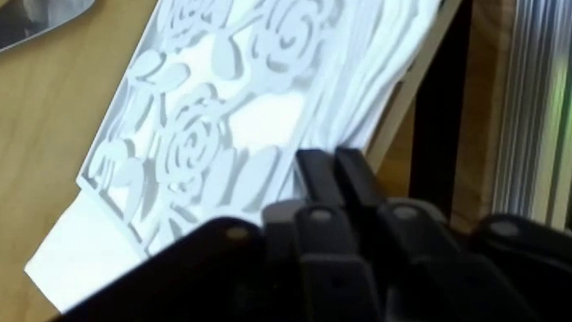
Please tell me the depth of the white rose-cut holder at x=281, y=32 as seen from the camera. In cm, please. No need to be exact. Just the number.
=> 19
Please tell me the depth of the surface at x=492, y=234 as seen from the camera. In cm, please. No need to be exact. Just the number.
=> 13
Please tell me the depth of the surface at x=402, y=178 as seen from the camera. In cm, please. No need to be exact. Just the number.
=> 57
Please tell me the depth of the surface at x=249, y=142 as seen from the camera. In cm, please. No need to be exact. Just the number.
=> 19
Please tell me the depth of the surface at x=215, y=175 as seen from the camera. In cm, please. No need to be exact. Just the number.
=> 20
